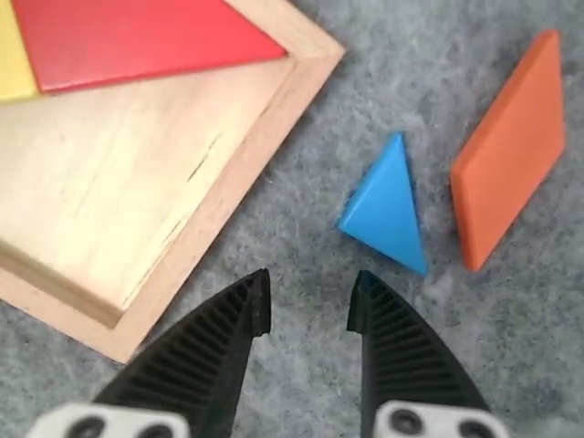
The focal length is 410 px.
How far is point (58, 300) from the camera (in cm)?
13.0
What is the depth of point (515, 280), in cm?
14.7
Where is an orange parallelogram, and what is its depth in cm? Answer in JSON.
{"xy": [510, 151], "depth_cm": 12.4}
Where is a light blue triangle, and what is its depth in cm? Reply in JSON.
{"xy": [388, 208], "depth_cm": 12.8}
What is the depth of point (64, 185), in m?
0.127
